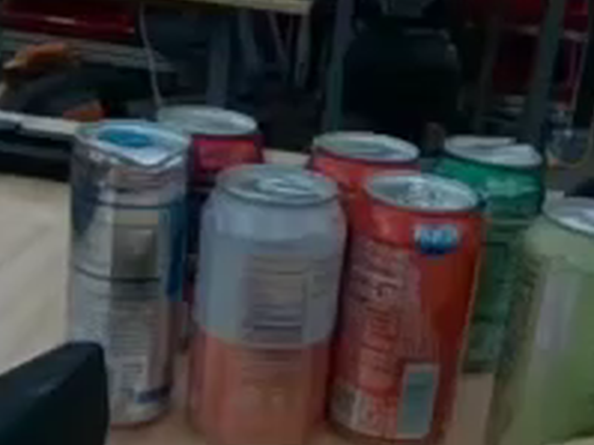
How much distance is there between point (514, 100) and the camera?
3.31 m

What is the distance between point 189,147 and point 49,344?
0.15 meters

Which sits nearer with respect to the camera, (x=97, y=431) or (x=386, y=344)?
(x=97, y=431)

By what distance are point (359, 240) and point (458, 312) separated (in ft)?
0.19

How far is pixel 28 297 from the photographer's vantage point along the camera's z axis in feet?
1.92

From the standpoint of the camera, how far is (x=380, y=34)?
2.328ft

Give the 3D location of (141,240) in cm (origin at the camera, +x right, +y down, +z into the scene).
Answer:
(-6.7, 0.8, 42.7)

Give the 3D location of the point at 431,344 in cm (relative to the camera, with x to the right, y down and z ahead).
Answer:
(6.2, 5.6, 44.2)

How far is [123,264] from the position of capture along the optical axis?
0.43 metres

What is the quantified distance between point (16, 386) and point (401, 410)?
375mm

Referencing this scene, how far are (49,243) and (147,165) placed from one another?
0.28m

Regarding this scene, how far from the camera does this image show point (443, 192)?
44.7 centimetres

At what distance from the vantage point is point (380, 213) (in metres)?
0.43

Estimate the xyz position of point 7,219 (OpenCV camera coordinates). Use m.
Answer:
(-0.207, -0.002, 0.709)

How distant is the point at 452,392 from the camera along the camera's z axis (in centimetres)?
46.8

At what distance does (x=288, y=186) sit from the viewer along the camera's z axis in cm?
43.4

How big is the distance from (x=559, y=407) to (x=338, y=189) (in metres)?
0.15

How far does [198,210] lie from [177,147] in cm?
5.7

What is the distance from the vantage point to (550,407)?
0.44m
